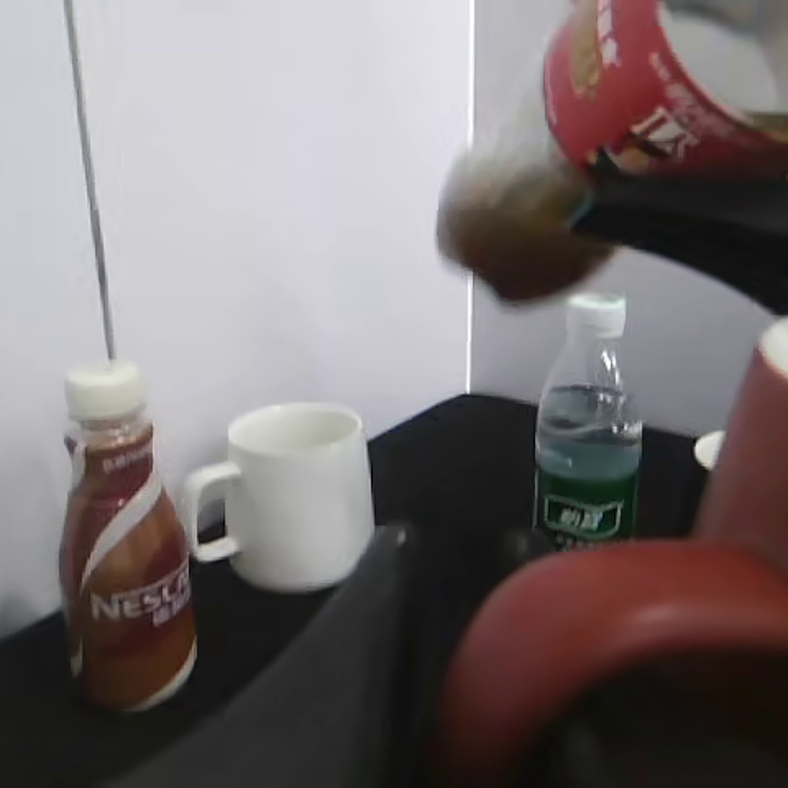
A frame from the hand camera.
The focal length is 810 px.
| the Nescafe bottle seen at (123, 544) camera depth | 0.364 m |
